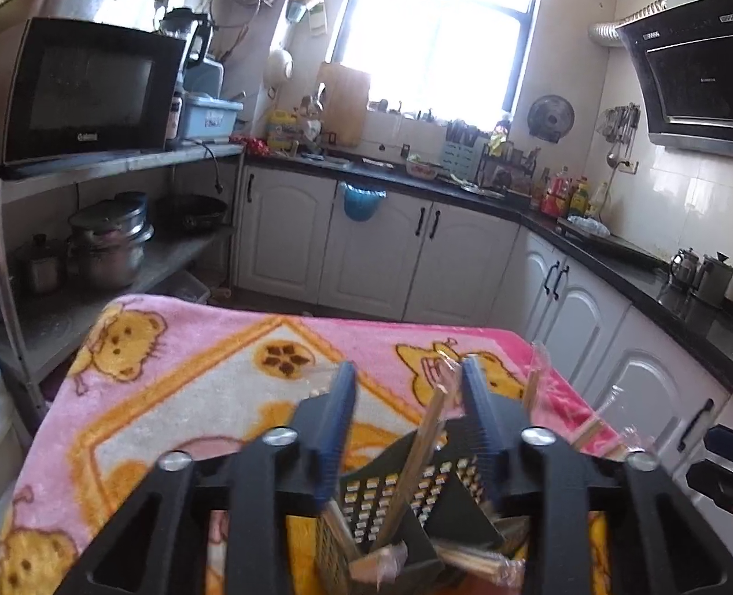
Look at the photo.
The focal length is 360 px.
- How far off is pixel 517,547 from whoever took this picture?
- Looks like 23.3 cm.
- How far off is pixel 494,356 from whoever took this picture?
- Looks like 62.3 cm.
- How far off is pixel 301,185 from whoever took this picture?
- Looks like 143.5 cm.
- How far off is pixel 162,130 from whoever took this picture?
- Looks like 61.8 cm.
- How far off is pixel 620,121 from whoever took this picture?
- Looks like 141.1 cm.
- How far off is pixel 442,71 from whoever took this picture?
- Looks like 175.3 cm.
